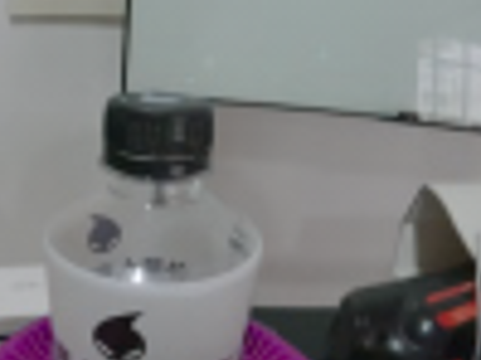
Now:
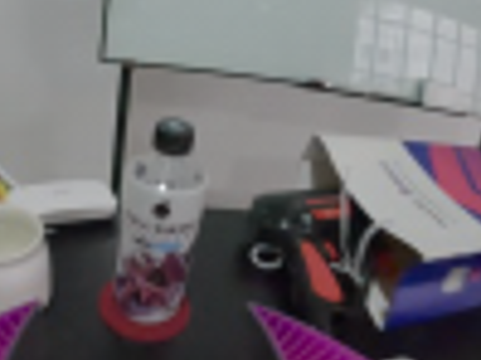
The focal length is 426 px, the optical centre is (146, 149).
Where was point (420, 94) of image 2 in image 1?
out of view
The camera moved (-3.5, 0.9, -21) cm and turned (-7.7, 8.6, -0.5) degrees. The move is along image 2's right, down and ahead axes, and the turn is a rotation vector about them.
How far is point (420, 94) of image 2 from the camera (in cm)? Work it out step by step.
In image 1: out of view, so can't triangulate
Estimated depth ≈ 80.1 cm
